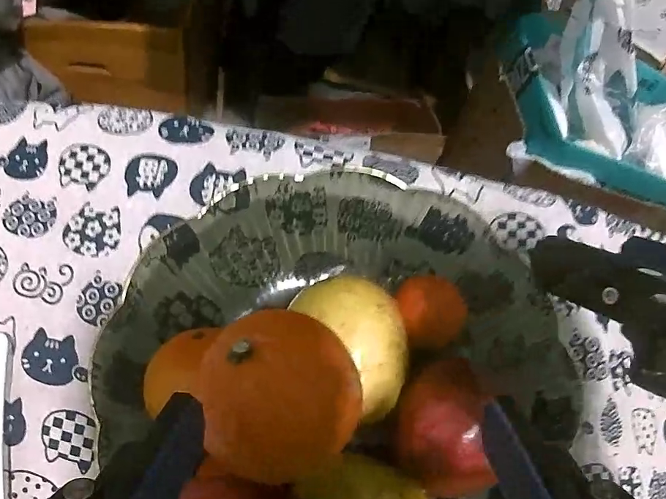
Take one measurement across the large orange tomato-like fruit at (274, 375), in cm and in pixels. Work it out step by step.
Real span ≈ 5.9 cm
Edge pixels: (262, 310), (295, 478)
Span in pixels = √((295 − 262)² + (478 − 310)²) = 171 px
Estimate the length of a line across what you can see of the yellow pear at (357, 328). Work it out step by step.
Real span ≈ 6.3 cm
Edge pixels: (327, 279), (399, 394)
Span in pixels = √((399 − 327)² + (394 − 279)²) = 136 px
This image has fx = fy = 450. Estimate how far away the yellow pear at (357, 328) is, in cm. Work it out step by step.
Depth = focal length × real span / span in pixels = 450 × 6.3 / 136 = 20.8 cm
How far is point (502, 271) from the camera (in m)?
0.265
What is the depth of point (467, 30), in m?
0.498
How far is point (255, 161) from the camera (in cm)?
29.0
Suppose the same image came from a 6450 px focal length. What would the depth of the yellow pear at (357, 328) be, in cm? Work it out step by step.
Depth = focal length × real span / span in pixels = 6450 × 6.3 / 136 = 298.8 cm
